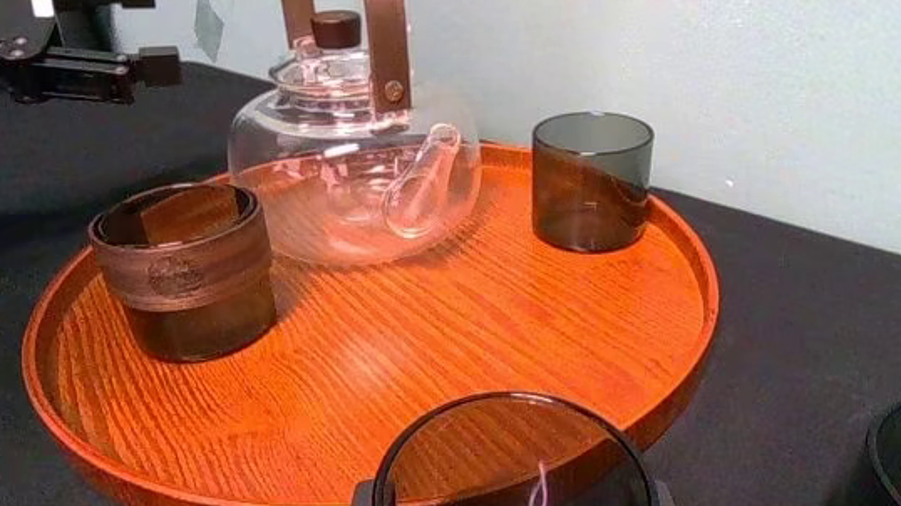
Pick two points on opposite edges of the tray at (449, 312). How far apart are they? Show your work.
Real size ~ 28.9 cm
Edges: (54, 437), (714, 266)
Size in pixels = sqrt((714 - 54)**2 + (437 - 266)**2) = 682 px
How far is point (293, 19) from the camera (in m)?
0.39
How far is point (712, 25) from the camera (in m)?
0.39
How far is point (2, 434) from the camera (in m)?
0.27
